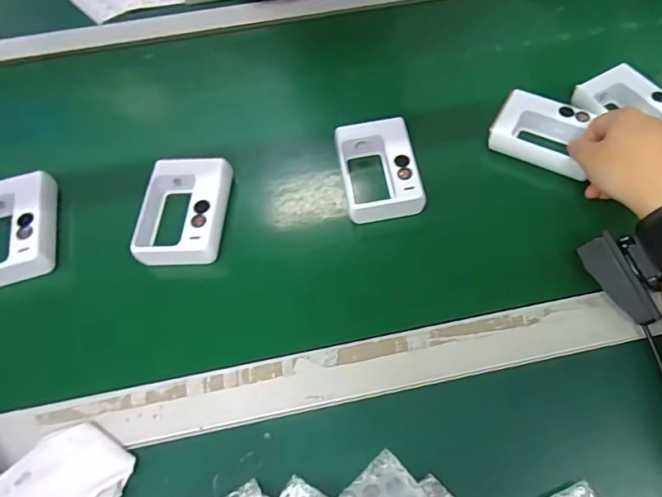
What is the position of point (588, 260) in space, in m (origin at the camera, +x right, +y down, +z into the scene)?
(0.190, 0.008, 0.340)

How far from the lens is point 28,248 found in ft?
1.396

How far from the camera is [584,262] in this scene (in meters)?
0.343

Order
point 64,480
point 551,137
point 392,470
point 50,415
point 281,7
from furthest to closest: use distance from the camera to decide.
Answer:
point 281,7 > point 551,137 > point 50,415 > point 64,480 > point 392,470

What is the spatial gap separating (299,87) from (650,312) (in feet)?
2.090

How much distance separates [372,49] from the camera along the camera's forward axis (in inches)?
27.87

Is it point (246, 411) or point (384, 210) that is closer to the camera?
point (246, 411)

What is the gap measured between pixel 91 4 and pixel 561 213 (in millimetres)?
595

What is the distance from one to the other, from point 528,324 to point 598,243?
0.257ft

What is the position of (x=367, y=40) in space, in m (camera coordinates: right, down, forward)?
(0.058, -0.305, 0.704)

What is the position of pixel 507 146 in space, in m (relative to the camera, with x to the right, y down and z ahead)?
(0.163, -0.093, 0.428)

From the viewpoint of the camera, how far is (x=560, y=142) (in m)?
0.431

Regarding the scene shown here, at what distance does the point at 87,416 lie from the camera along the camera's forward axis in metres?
0.364

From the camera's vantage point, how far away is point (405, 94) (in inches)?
28.15

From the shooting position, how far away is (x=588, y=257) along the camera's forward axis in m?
0.340

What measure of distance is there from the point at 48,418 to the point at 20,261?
0.131 meters

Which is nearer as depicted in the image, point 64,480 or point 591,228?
point 64,480

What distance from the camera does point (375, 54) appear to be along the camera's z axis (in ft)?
2.325

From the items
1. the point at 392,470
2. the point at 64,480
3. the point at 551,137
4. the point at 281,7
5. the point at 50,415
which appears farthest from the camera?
the point at 281,7

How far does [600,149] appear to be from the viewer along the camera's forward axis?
350 mm

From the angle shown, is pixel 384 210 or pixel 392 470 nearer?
pixel 392 470

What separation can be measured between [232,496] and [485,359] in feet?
0.629

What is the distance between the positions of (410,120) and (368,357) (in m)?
0.470
